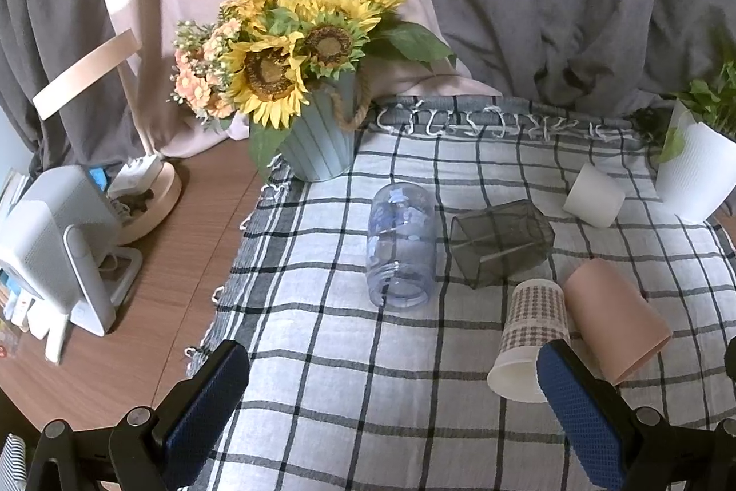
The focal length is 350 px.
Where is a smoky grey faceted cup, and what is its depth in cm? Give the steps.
Location: (503, 240)
Endpoints: (493, 206), (509, 277)
Size in the image = sqrt((509 - 493)^2 + (277 - 206)^2) = 73 px
Actual size ≈ 7.4 cm
Depth = focal length * actual size / size in the image = 350 * 7.4 / 73 = 35.5 cm
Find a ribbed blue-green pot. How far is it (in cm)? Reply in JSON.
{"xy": [319, 137], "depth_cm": 41.2}
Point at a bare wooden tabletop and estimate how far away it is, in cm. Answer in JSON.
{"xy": [167, 288], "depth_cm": 38.2}
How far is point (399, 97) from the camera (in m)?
0.518
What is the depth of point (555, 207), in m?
0.412
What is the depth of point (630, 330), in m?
0.233
